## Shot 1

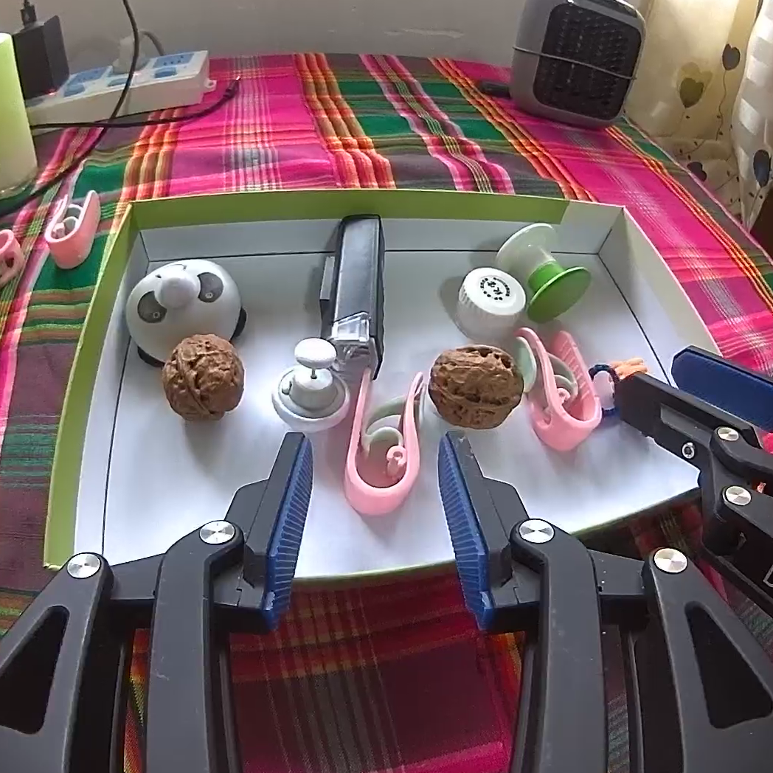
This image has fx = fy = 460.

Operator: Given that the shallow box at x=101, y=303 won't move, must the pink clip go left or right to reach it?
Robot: left
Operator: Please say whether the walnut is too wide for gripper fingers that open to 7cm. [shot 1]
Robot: no
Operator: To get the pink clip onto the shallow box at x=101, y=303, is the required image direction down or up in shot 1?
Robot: up
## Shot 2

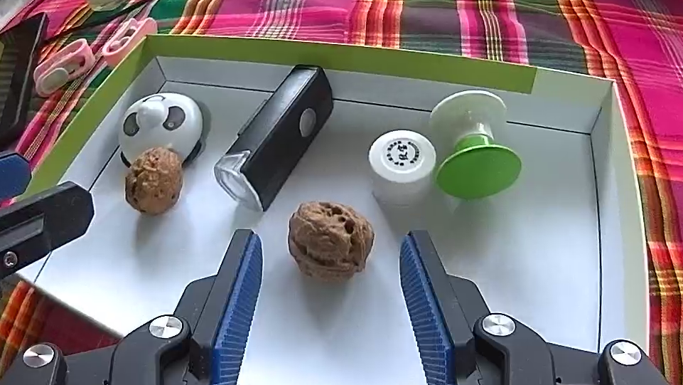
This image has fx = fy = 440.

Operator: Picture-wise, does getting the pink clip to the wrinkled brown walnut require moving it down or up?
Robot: down
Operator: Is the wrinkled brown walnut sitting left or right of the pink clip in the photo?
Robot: right
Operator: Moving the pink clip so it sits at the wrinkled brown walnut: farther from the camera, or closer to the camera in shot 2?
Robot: closer
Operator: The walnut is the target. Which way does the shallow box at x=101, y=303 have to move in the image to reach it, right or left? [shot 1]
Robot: right
